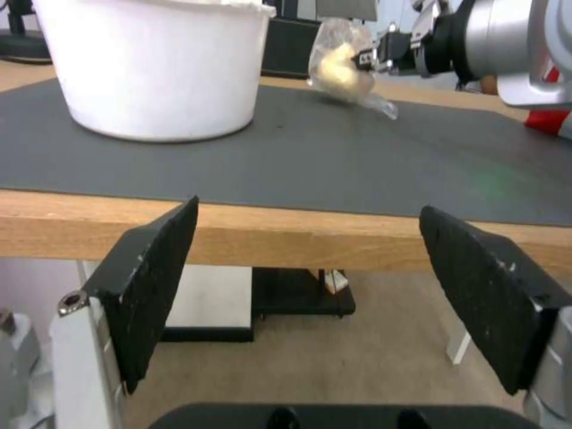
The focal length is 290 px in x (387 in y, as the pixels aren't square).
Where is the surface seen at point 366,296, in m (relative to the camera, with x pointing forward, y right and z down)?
(1.346, 0.379, 0.287)

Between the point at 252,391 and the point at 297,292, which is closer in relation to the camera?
the point at 252,391

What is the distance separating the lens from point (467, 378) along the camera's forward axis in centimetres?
107.3

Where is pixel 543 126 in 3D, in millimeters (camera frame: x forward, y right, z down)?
(493, 445, -114)

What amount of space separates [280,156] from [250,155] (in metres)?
0.03

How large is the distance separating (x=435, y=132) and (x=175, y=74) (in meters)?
0.35

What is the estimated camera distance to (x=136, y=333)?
3.35 inches

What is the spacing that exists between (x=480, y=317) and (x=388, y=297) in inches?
53.78

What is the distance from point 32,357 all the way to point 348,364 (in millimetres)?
1108

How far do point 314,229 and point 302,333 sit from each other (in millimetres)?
1013

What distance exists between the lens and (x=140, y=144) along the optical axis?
0.27 m

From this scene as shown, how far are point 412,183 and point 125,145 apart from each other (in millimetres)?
266

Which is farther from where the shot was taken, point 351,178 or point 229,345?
point 229,345

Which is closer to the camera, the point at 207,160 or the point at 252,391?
the point at 207,160

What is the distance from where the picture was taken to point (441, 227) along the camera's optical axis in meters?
0.11

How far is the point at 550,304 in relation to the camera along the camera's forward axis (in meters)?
0.07

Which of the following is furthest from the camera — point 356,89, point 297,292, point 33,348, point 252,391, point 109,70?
point 297,292

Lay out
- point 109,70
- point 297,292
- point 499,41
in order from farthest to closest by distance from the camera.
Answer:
point 297,292 → point 499,41 → point 109,70

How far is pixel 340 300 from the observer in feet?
4.00

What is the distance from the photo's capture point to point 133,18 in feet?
0.71

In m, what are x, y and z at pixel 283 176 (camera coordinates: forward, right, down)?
(0.252, -0.001, -0.025)

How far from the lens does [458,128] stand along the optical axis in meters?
0.45

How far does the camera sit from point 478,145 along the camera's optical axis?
390 mm
